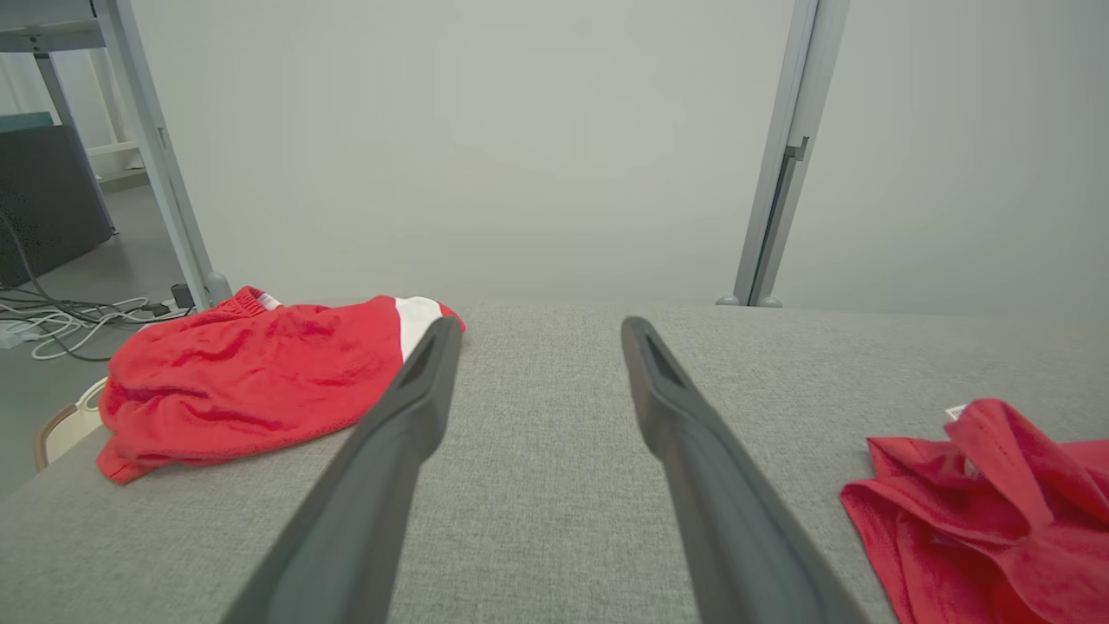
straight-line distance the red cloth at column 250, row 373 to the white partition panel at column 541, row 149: 50.5 centimeters
